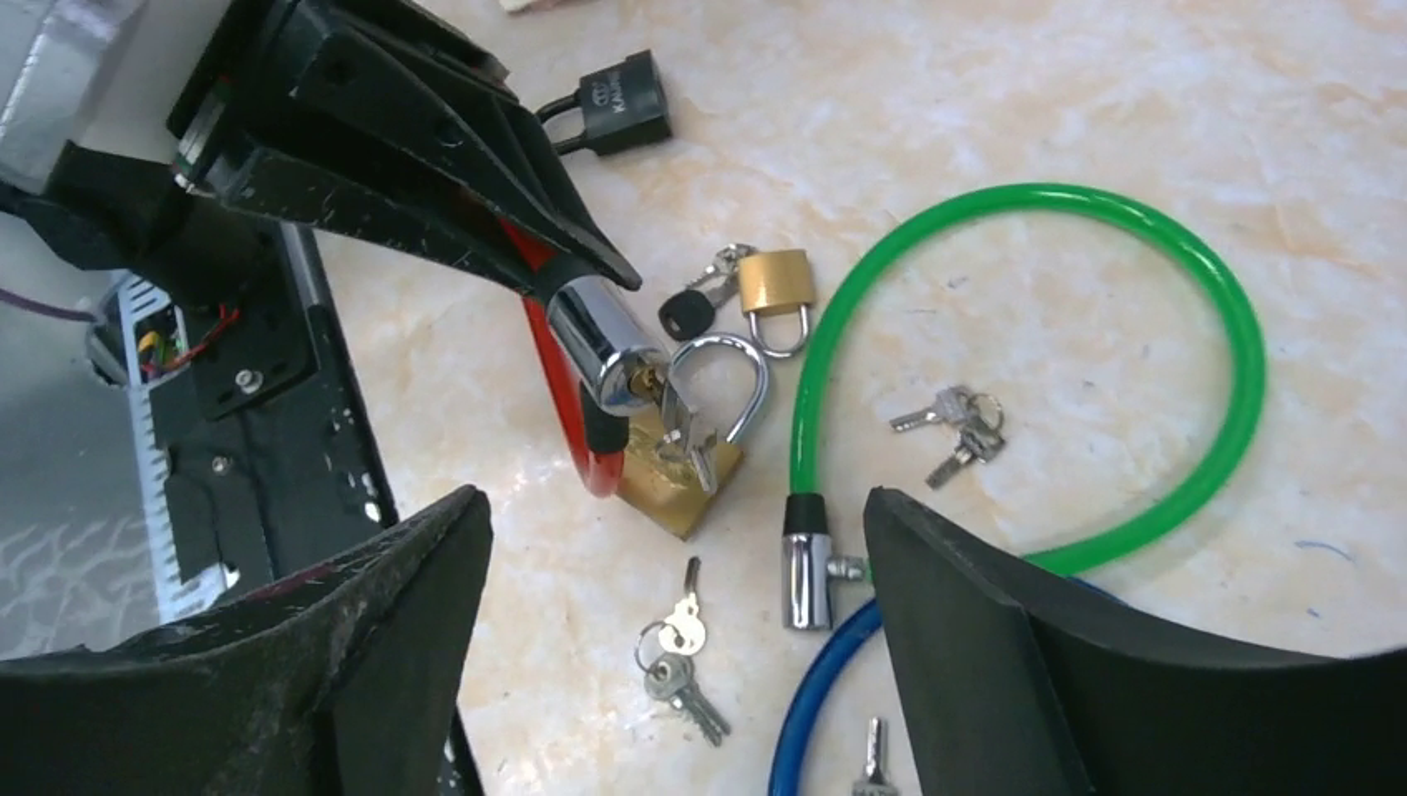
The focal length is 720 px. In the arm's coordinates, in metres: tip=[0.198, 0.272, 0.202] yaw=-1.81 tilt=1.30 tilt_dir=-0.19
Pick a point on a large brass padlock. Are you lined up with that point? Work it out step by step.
Large brass padlock: at (661, 490)
Where the gripper would land if lowered straight down: (764, 623)
Gap right in the image ≈ -0.045 m
Gap up in the image ≈ 0.059 m
Image right, in the arm's axes = (cos(yaw), sin(yaw)) = (cos(-1.81), sin(-1.81)) = (-0.237, -0.972)
Image up, in the arm's axes = (-sin(yaw), cos(yaw)) = (0.972, -0.237)
Move = gap right * image right + gap up * image up = -0.045 * (-0.237, -0.972) + 0.059 * (0.972, -0.237) = (0.068, 0.030) m
Goal = tip + move = (0.198, 0.272) + (0.068, 0.030) = (0.266, 0.302) m
Distance to move = sqrt(0.068^2 + 0.030^2) = 0.074 m
Lined up (within 0.02 m)? 0.074 >= 0.02, so no
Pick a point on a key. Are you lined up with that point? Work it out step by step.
Key: at (671, 687)
Where the gripper would land if lowered straight down: (764, 623)
Gap right in the image ≈ -0.042 m
Gap up in the image ≈ -0.027 m
Image right, in the arm's axes = (cos(yaw), sin(yaw)) = (cos(-1.81), sin(-1.81)) = (-0.237, -0.972)
Image up, in the arm's axes = (-sin(yaw), cos(yaw)) = (0.972, -0.237)
Move = gap right * image right + gap up * image up = -0.042 * (-0.237, -0.972) + (-0.027) * (0.972, -0.237) = (-0.016, 0.047) m
Goal = tip + move = (0.198, 0.272) + (-0.016, 0.047) = (0.182, 0.319) m
Distance to move = sqrt((-0.016)^2 + 0.047^2) = 0.050 m
Lined up (within 0.02 m)? 0.050 >= 0.02, so no
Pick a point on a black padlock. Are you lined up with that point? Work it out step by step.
Black padlock: at (618, 98)
Where the gripper would land if lowered straight down: (764, 623)
Gap right in the image ≈ -0.073 m
Gap up in the image ≈ 0.292 m
Image right, in the arm's axes = (cos(yaw), sin(yaw)) = (cos(-1.81), sin(-1.81)) = (-0.237, -0.972)
Image up, in the arm's axes = (-sin(yaw), cos(yaw)) = (0.972, -0.237)
Move = gap right * image right + gap up * image up = -0.073 * (-0.237, -0.972) + 0.292 * (0.972, -0.237) = (0.301, 0.002) m
Goal = tip + move = (0.198, 0.272) + (0.301, 0.002) = (0.499, 0.274) m
Distance to move = sqrt(0.301^2 + 0.002^2) = 0.301 m
Lined up (within 0.02 m)? 0.301 >= 0.02, so no
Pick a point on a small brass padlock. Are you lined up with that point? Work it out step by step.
Small brass padlock: at (774, 272)
Where the gripper would land if lowered straight down: (764, 623)
Gap right in the image ≈ 0.012 m
Gap up in the image ≈ 0.172 m
Image right, in the arm's axes = (cos(yaw), sin(yaw)) = (cos(-1.81), sin(-1.81)) = (-0.237, -0.972)
Image up, in the arm's axes = (-sin(yaw), cos(yaw)) = (0.972, -0.237)
Move = gap right * image right + gap up * image up = 0.012 * (-0.237, -0.972) + 0.172 * (0.972, -0.237) = (0.164, -0.052) m
Goal = tip + move = (0.198, 0.272) + (0.164, -0.052) = (0.362, 0.220) m
Distance to move = sqrt(0.164^2 + (-0.052)^2) = 0.172 m
Lined up (within 0.02 m)? 0.172 >= 0.02, so no
